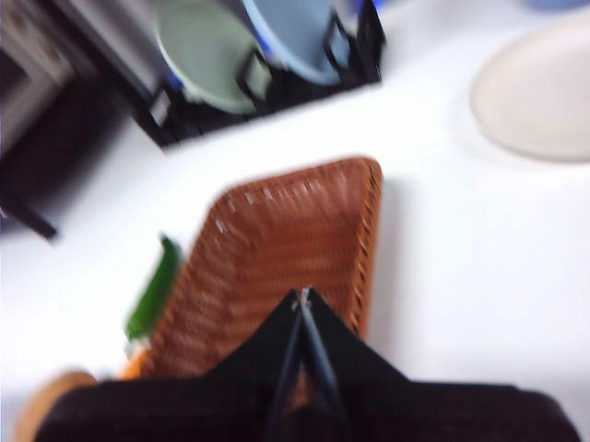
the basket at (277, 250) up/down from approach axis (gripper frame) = Down: 12.3 cm
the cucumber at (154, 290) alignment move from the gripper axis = Left: 16.7 cm, down: 17.4 cm
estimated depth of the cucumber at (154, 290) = 47.4 cm
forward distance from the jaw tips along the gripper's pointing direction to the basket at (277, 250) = 29.7 cm
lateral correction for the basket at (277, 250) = Left
